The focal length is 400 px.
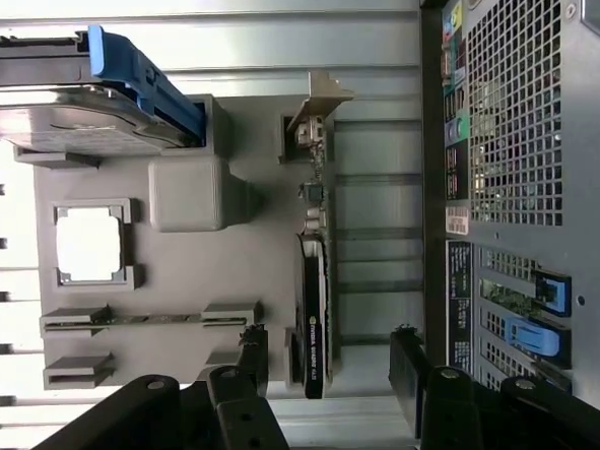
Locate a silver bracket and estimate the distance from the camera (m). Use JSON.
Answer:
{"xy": [325, 102], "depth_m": 0.177}

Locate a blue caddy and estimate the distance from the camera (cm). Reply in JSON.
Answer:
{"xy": [137, 76], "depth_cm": 14.7}

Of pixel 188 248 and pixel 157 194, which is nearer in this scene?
pixel 157 194

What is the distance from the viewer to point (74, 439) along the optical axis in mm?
76

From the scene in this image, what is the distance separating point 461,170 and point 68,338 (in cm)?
30.1

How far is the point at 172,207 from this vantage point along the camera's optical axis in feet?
0.49

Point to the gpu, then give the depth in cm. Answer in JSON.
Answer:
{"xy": [317, 279], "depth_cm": 21.7}

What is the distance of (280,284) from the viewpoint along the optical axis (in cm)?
29.5

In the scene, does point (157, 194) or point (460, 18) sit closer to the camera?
point (157, 194)

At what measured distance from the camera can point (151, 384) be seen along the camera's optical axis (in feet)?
0.32

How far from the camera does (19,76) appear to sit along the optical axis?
0.14 metres

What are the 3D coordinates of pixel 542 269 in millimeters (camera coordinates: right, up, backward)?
(103, -19, -167)

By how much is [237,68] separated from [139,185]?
11.1 centimetres

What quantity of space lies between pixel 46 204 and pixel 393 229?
25.5cm

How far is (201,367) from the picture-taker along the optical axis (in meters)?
0.29

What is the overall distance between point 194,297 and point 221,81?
0.16 m

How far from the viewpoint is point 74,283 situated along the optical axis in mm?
283

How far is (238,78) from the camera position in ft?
0.96

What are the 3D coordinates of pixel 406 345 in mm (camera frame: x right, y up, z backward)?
(35, -40, -131)

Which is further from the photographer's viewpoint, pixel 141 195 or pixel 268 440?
pixel 141 195
